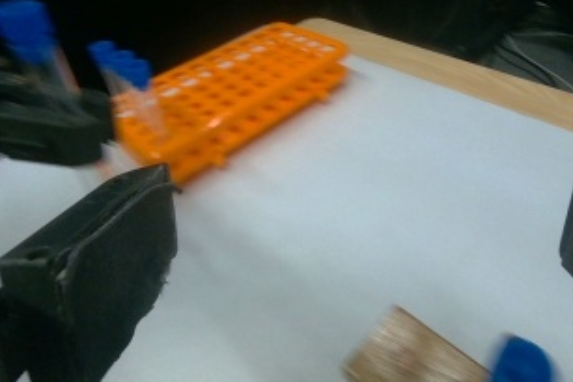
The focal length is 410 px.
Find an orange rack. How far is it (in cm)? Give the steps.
Location: (232, 92)
Endpoints: (129, 150), (341, 45)
Apparent size = √((341 - 129)² + (150 - 45)²) = 237 px
Physical size ≈ 23.9 cm
Distance from the camera = focal length · physical size / apparent size = 410 · 23.9 / 237 = 41.3 cm
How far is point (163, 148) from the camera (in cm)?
33.2
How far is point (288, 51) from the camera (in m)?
0.445
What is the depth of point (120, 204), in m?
0.069
